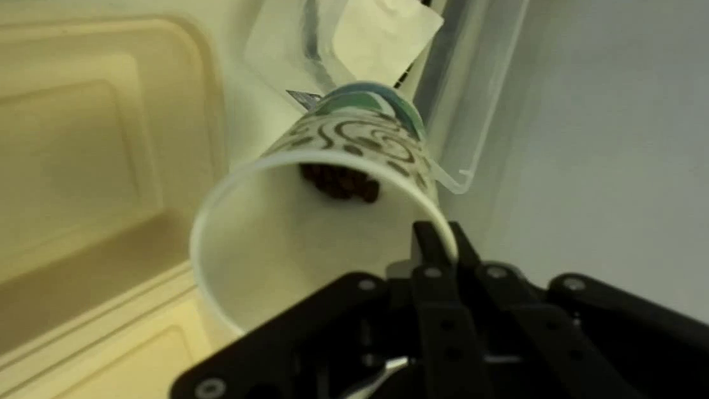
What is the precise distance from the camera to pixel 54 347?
0.235 m

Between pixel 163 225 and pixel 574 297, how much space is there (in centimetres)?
25.1

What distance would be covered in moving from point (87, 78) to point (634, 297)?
262 mm

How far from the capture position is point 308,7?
0.370m

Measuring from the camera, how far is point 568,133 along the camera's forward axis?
0.485 m

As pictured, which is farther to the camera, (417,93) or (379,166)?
(417,93)

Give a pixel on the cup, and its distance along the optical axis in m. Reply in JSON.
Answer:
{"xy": [379, 142], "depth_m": 0.159}

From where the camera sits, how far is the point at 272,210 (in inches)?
7.98

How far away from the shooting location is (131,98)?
267 millimetres

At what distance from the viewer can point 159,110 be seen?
0.270 meters

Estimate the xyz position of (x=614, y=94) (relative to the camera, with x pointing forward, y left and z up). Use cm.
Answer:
(47.5, -26.1, 10.6)

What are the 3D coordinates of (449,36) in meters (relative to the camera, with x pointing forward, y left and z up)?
(0.559, -0.113, 0.194)

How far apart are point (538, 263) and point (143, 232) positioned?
1.158ft

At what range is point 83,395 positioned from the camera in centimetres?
27.6

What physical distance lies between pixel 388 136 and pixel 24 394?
0.218 m

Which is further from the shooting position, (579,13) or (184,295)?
(579,13)

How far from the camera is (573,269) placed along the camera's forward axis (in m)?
0.436

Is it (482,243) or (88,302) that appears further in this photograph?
(482,243)

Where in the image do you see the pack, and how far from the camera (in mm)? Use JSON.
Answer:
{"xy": [187, 163], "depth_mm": 281}
